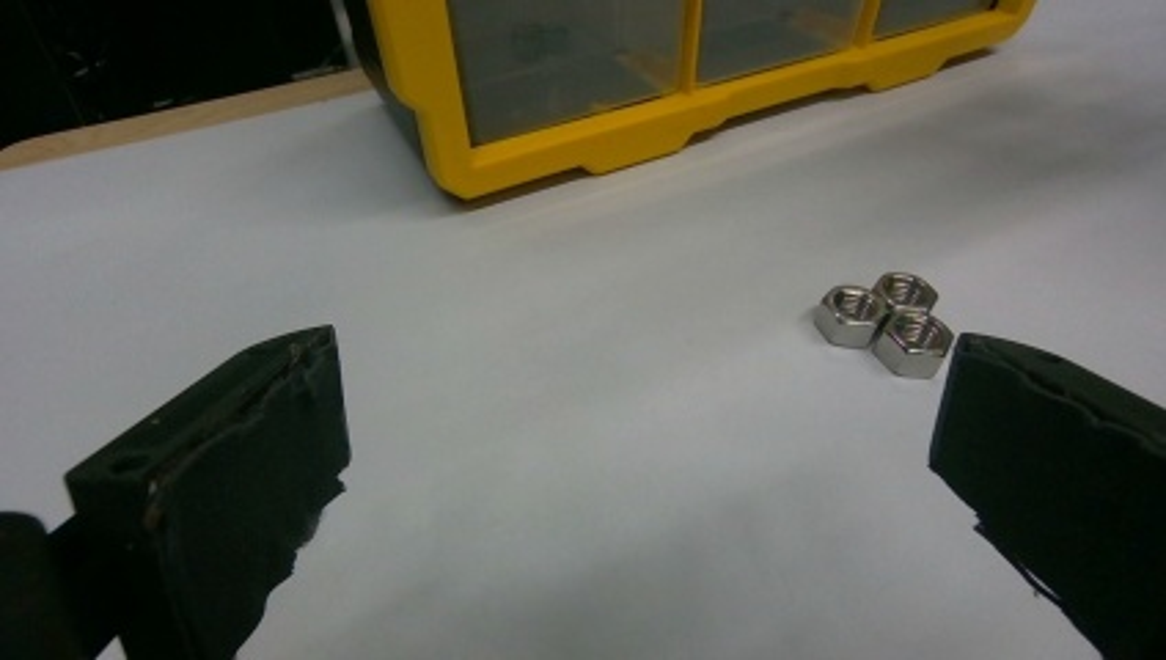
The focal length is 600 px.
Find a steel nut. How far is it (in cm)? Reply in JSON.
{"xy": [851, 309], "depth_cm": 21.5}
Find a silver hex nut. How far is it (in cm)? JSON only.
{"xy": [906, 290], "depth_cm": 21.4}
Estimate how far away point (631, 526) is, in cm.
16.8
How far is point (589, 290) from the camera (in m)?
0.239
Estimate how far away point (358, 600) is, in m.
0.155
